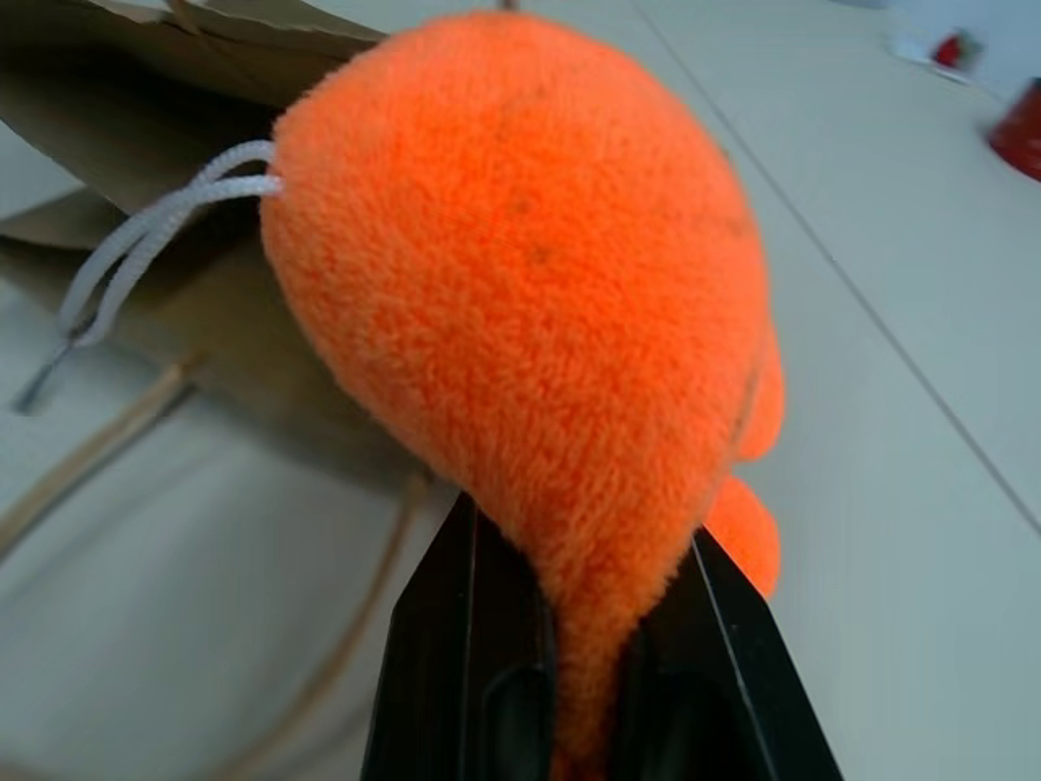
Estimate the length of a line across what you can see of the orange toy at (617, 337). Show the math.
Actual size ≈ 4.9 cm
Opposite edges: (416, 451), (762, 256)
Size in the image = √((762 - 416)² + (451 - 256)²) = 397 px
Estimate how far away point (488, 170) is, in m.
0.067
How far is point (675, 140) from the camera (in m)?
0.079
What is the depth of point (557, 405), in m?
0.061
